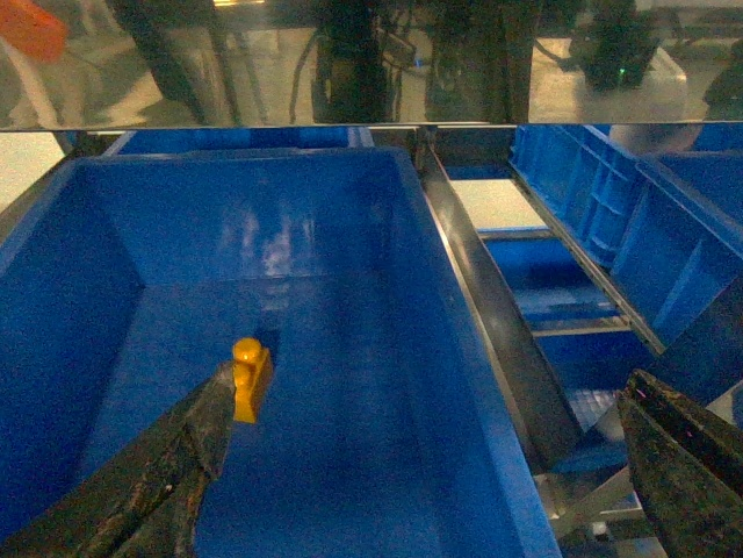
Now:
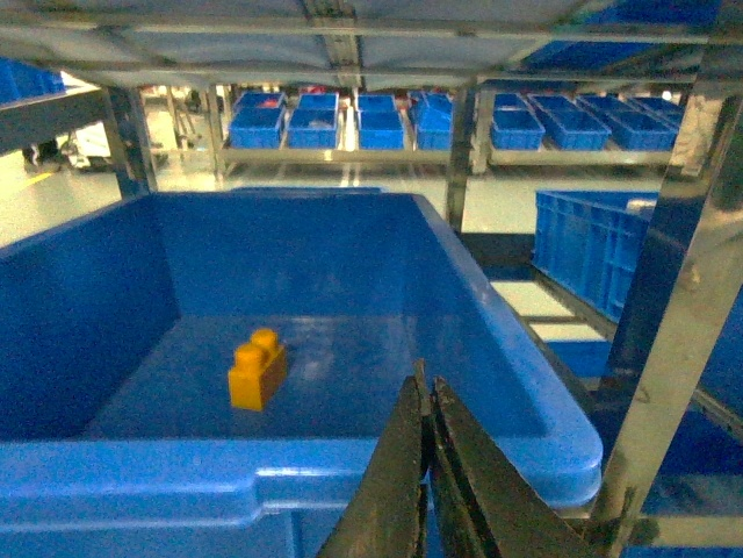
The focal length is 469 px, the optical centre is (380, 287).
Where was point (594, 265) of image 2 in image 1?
[579, 192]
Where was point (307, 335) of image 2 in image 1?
[285, 311]
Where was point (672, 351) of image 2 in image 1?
hidden
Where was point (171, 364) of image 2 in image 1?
[149, 359]
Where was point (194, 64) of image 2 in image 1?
out of view
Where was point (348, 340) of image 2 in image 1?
[330, 311]
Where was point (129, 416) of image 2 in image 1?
[122, 437]
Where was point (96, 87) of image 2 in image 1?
out of view
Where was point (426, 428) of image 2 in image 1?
on the gripper
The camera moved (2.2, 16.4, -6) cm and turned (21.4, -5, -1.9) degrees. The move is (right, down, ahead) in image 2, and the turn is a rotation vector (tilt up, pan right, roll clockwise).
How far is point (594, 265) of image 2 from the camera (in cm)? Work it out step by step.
Same point in image 1: (579, 192)
Lens distortion: small
With the camera's turn undone = (579, 192) rotated by (-21.4, 5, 1.9) degrees = (629, 377)
Shift in y = 377 - 265 = 112 px
Pixels from centre = 377 - 287 = 90 px
Depth = (focal length × move down - pixels from centre × move ahead) / shift = (469 × 16.4 - 90 × (-6)) / 112 = (7691.6 - (-540)) / 112 = 8231.6 / 112 = 73.5 cm
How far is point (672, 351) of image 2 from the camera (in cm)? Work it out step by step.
Same point in image 1: hidden, so can't triangulate
Depth by eye ≈ 27.2 cm
